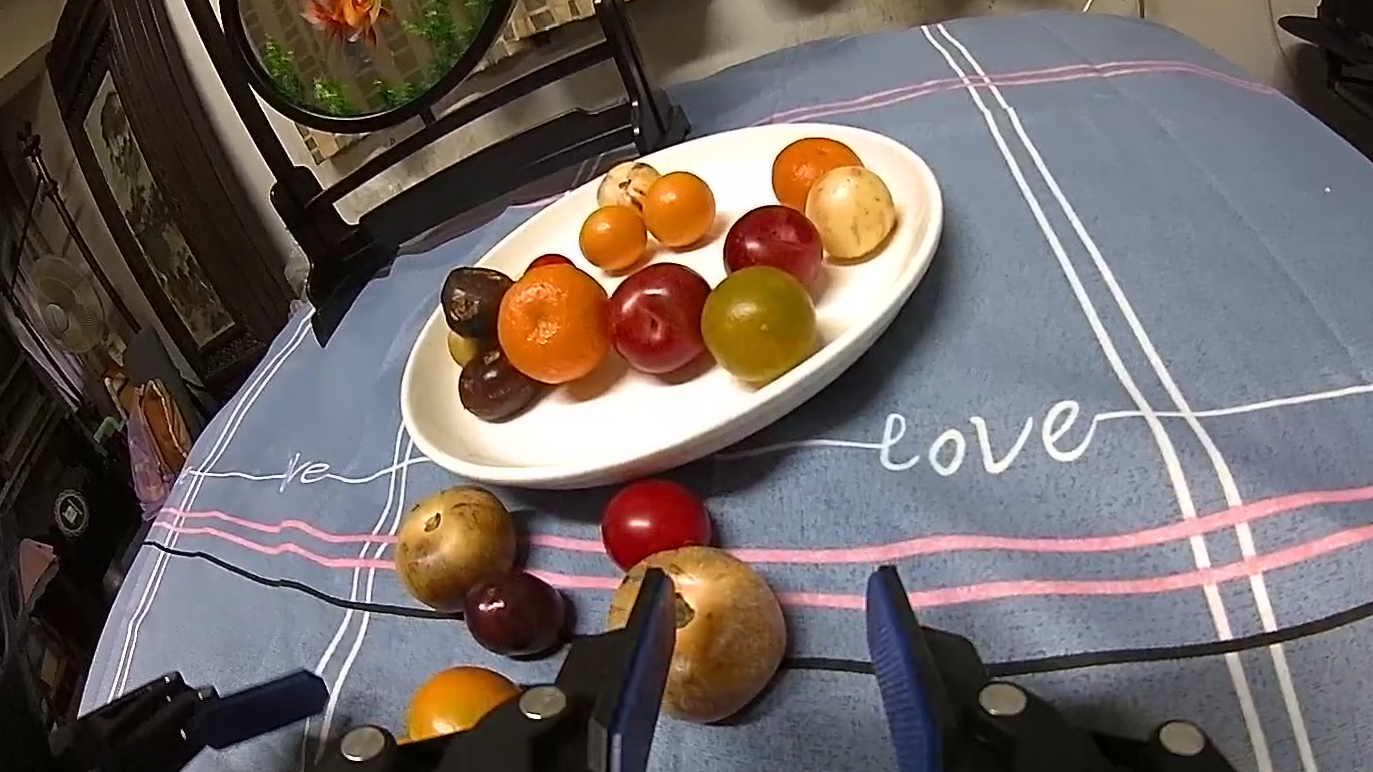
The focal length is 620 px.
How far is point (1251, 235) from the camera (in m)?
0.185
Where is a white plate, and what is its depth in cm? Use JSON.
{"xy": [617, 424], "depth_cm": 22.7}
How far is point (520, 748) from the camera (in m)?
0.068
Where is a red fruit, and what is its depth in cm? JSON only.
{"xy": [650, 515], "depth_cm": 16.9}
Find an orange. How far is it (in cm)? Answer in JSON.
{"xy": [556, 311], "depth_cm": 21.4}
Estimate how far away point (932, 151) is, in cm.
29.2
